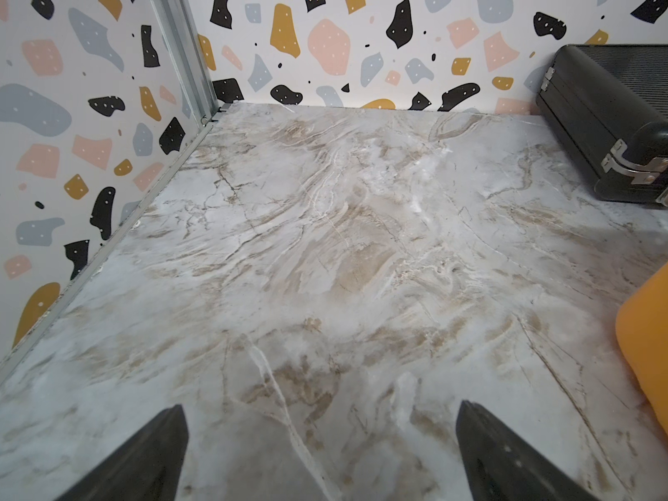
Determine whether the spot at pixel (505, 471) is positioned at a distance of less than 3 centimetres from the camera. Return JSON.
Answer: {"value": false}
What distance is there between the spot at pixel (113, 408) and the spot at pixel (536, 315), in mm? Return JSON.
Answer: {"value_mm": 274}
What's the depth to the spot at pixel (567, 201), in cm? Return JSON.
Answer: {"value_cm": 26.9}
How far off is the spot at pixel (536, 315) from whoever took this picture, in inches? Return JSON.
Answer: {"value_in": 7.7}
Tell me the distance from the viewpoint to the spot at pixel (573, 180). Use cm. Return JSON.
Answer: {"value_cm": 28.9}
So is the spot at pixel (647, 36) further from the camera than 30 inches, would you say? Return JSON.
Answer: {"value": false}
